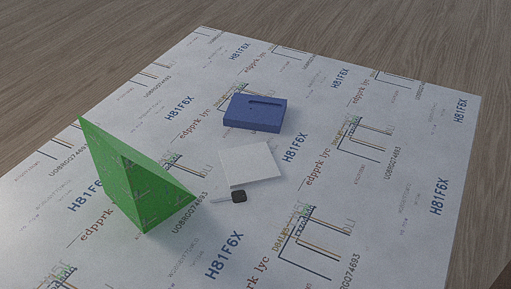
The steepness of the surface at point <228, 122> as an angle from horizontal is 89°.
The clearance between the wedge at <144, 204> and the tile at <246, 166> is 1.9 inches.
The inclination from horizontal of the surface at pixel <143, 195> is 90°.
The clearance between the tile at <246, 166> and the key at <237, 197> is 0.3 inches.
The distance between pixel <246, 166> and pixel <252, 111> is 4.9 inches.
